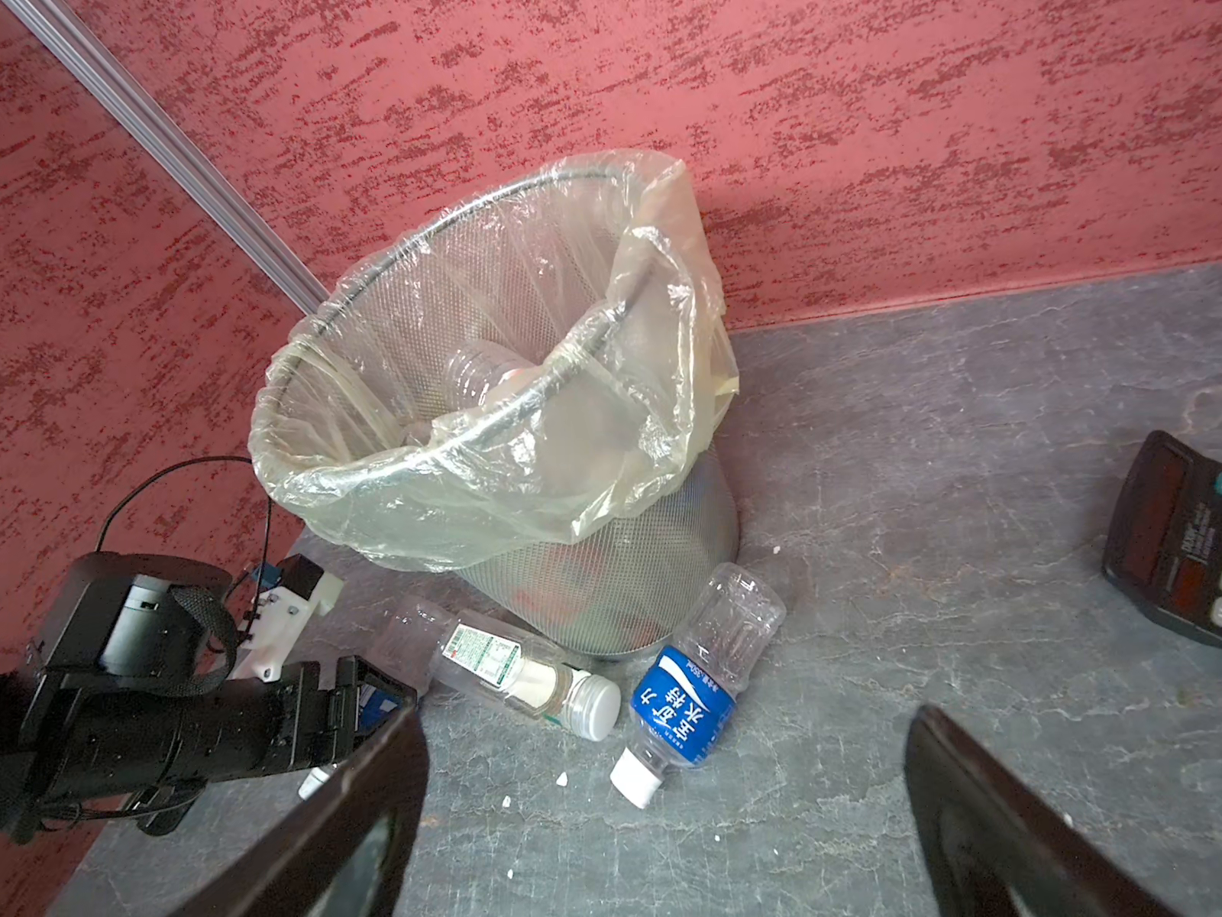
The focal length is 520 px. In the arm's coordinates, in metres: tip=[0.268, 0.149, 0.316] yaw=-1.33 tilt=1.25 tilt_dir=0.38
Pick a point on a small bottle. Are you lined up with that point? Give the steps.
Small bottle: at (691, 685)
Spot straight below the gripper: (848, 890)
Error right in the image ≈ -0.071 m
Error up in the image ≈ 0.098 m
Image right, in the arm's axes = (cos(yaw), sin(yaw)) = (cos(-1.33), sin(-1.33)) = (0.238, -0.971)
Image up, in the arm's axes = (-sin(yaw), cos(yaw)) = (0.971, 0.238)
Move = error right × image right + error up × image up = -0.071 × (0.238, -0.971) + 0.098 × (0.971, 0.238) = (0.078, 0.092) m
Goal = tip + move = (0.268, 0.149) + (0.078, 0.092) = (0.346, 0.241) m
Length of the move = √(0.078² + 0.092²) = 0.121 m
Lined up (within 0.02 m)? 0.121 ≥ 0.02, so no
